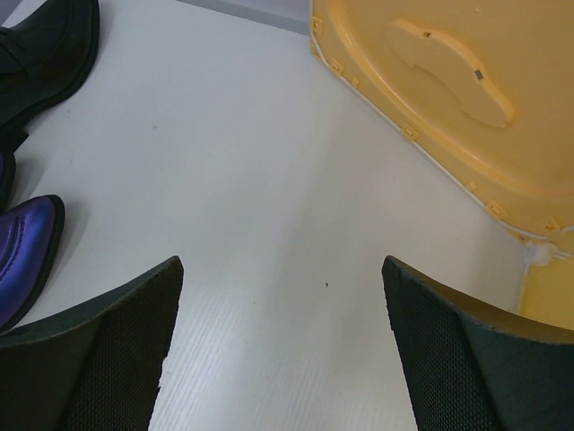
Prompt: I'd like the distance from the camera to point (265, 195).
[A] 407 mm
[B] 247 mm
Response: [A]

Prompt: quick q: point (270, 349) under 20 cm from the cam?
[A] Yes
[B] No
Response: [B]

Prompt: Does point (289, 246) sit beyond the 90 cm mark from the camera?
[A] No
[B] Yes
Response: [A]

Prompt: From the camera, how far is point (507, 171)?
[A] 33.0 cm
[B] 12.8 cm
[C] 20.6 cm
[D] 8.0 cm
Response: [A]

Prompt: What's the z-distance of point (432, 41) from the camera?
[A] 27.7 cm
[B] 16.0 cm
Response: [A]

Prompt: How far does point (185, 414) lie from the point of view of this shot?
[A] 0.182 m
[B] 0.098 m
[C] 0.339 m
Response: [C]

